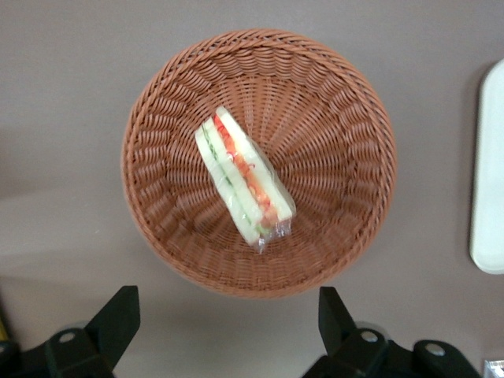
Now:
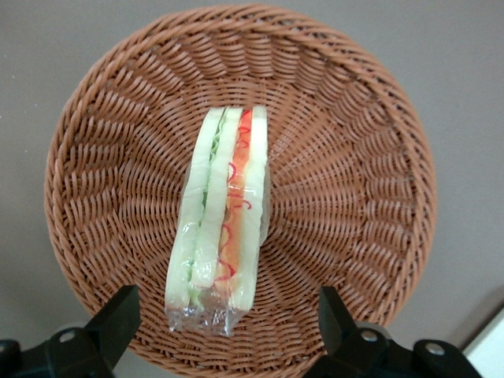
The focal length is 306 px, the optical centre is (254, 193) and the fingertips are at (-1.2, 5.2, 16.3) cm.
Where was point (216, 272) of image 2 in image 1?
[260, 210]
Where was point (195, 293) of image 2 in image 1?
[259, 226]
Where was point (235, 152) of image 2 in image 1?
[225, 144]
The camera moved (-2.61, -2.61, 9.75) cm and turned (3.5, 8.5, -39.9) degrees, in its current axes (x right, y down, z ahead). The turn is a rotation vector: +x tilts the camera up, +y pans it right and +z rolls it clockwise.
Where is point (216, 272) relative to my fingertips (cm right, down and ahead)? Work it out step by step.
Match in image 1: (260, 210)
Lens distortion: small
Without the rotation = (260, 210) rotated by (-3.5, -8.5, 39.9) degrees = (199, 212)
Disparity in y = 212 - 272 = -60 px
Pixels from centre = 212 - 193 = 19 px
Depth = (focal length * move down - pixels from centre * move ahead) / disparity = (306 * (-2.61) - 19 * 9.75) / (-60) = (-798.66 - 185.25) / (-60) = -983.91 / (-60) = 16.4 cm
Right of the camera = (x - centre x) * depth / focal length = (216 - 254) * 16.4 / 306 = -2.0 cm
Down from the camera = (y - centre y) * depth / focal length = (272 - 193) * 16.4 / 306 = 4.2 cm
From the fingertips = (right, down, depth) - fingertips = (-2.0, 4.2, 16.4) - (-1.2, 5.2, 16.3) = (-0.8, -1.0, 0.1) cm
Between the fingers? yes
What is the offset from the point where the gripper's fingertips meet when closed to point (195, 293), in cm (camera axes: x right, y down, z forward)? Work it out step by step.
Match in image 1: (259, 226)
Lens distortion: small
Without the rotation = (259, 226) rotated by (-3.5, -8.5, 39.9) degrees = (188, 224)
Disparity in y = 224 - 293 = -69 px
Pixels from centre = 224 - 193 = 31 px
Depth = (focal length * move down - pixels from centre * move ahead) / disparity = (306 * (-2.61) - 31 * 9.75) / (-69) = (-798.66 - 302.25) / (-69) = -1100.91 / (-69) = 16.0 cm
Right of the camera = (x - centre x) * depth / focal length = (195 - 254) * 16.0 / 306 = -3.1 cm
Down from the camera = (y - centre y) * depth / focal length = (293 - 193) * 16.0 / 306 = 5.2 cm
From the fingertips = (right, down, depth) - fingertips = (-3.1, 5.2, 16.0) - (-1.2, 5.2, 16.3) = (-1.9, 0.0, -0.3) cm
Between the fingers? yes
